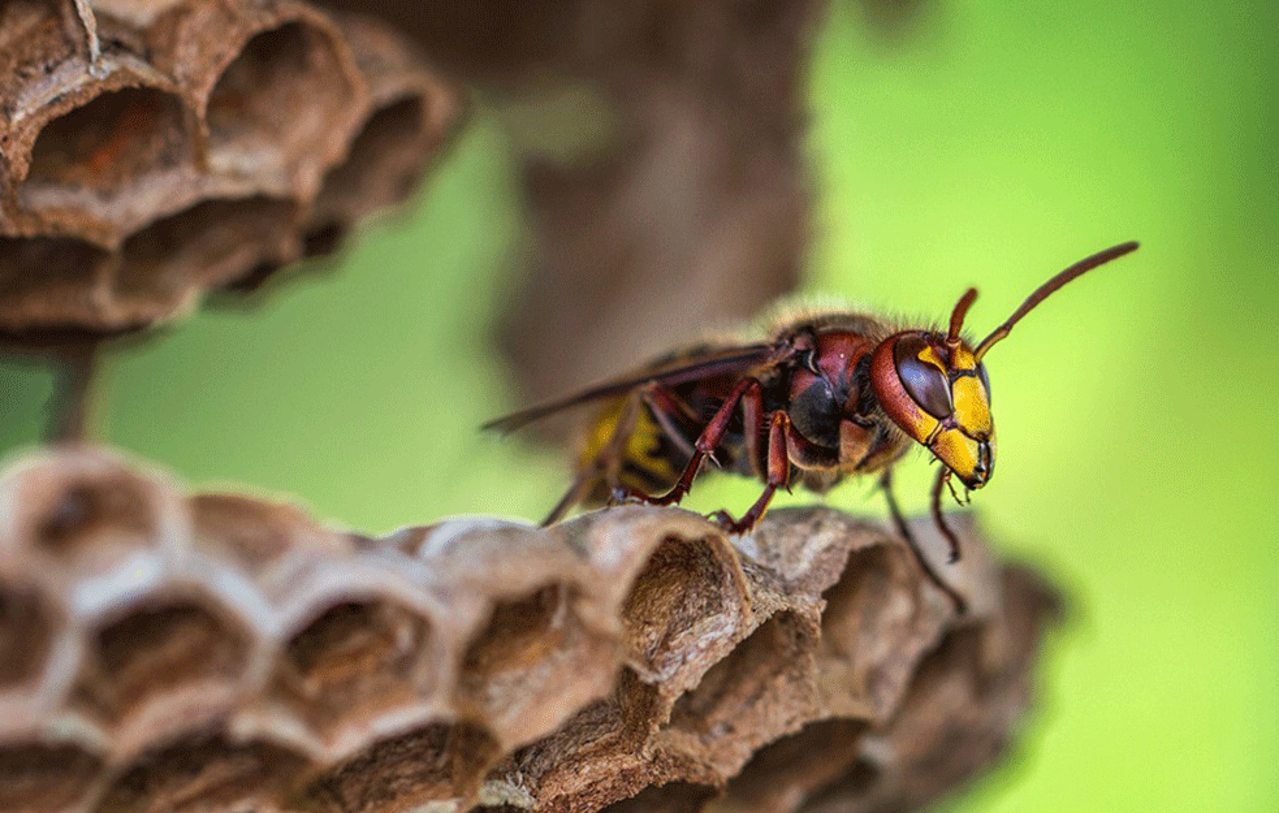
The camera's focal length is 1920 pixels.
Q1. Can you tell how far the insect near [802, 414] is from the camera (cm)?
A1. Maybe 9.6 centimeters.

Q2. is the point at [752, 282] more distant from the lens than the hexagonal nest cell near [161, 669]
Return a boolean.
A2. true

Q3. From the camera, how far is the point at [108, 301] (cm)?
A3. Looks like 9.1 centimeters.

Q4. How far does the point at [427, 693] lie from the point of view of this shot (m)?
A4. Its depth is about 0.072 meters.

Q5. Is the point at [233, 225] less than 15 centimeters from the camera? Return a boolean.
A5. true

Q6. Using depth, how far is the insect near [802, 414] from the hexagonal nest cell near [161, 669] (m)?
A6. About 0.039 meters.

